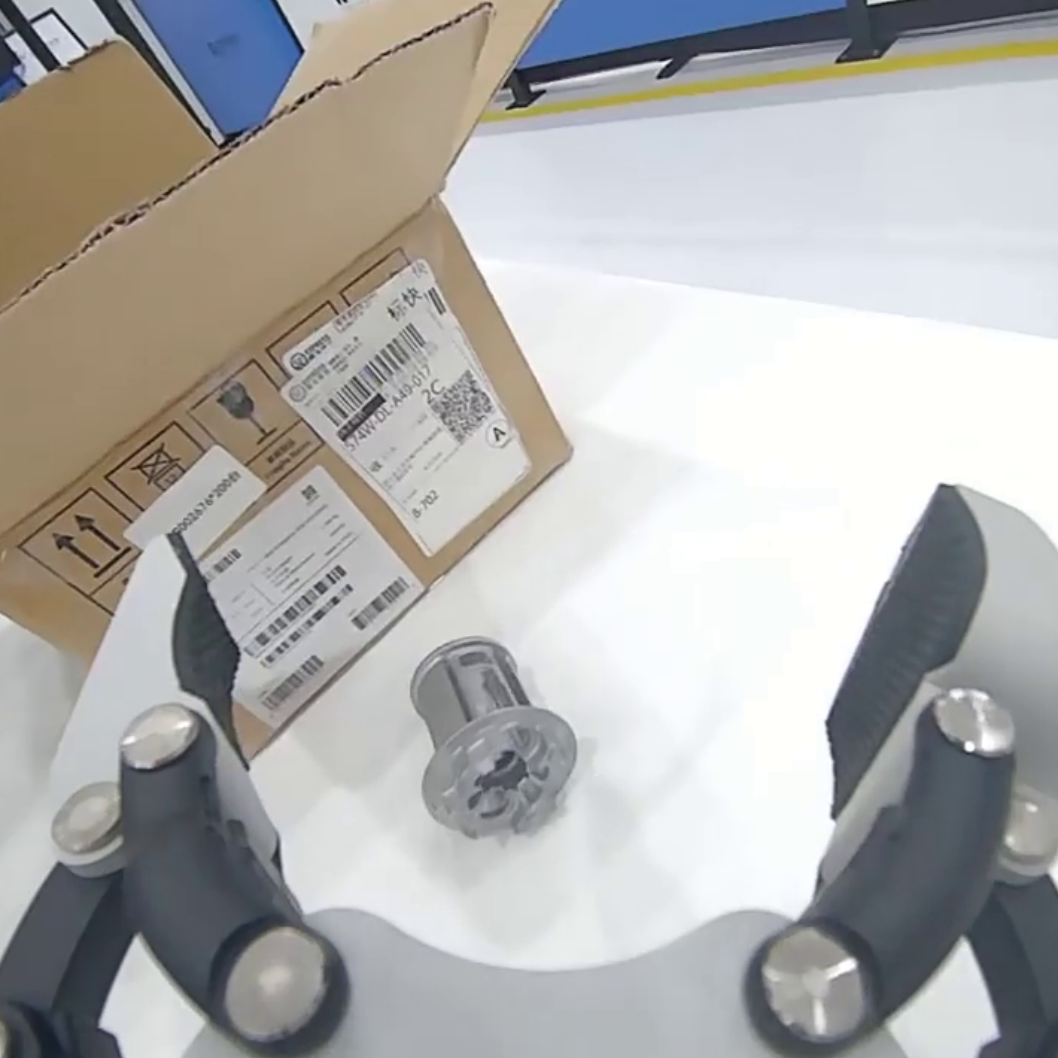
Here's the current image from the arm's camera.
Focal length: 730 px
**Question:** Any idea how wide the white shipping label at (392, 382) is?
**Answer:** 7.1 centimeters

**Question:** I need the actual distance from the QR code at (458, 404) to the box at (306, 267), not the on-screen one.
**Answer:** 10.0 centimeters

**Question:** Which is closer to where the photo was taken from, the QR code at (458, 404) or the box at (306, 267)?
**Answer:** the box

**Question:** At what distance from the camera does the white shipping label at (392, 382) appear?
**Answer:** 31.4 centimeters

